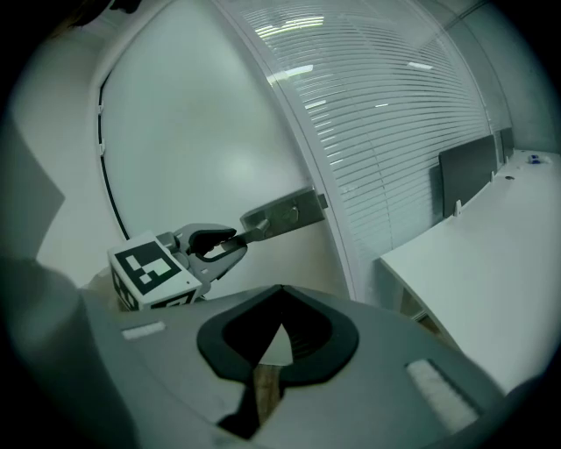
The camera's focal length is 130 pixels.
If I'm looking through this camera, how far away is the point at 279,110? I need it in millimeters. 285 mm
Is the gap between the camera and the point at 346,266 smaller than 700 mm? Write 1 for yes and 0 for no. 1
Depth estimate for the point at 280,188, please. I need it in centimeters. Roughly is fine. 35 cm
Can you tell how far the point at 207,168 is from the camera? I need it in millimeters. 340 mm
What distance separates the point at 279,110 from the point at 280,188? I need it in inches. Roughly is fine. 8 in
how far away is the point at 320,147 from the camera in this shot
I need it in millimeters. 282 mm
